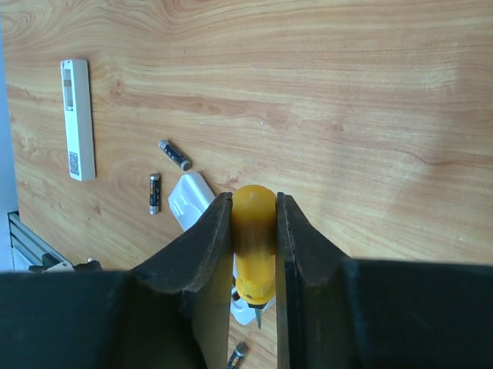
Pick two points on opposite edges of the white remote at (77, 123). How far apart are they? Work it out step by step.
Physical span ≈ 14.8 cm
Edges: (73, 59), (82, 180)
Span in pixels = √((82 - 73)² + (180 - 59)²) = 121 px
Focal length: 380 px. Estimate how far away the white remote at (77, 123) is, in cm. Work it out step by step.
Distance from the camera = focal length · physical span / span in pixels = 380 · 14.8 / 121 = 46.5 cm
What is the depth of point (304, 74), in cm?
25.2
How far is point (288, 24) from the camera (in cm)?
25.6
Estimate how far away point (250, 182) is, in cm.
30.0
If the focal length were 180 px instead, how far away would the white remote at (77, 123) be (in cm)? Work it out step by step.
Distance from the camera = focal length · physical span / span in pixels = 180 · 14.8 / 121 = 22.0 cm
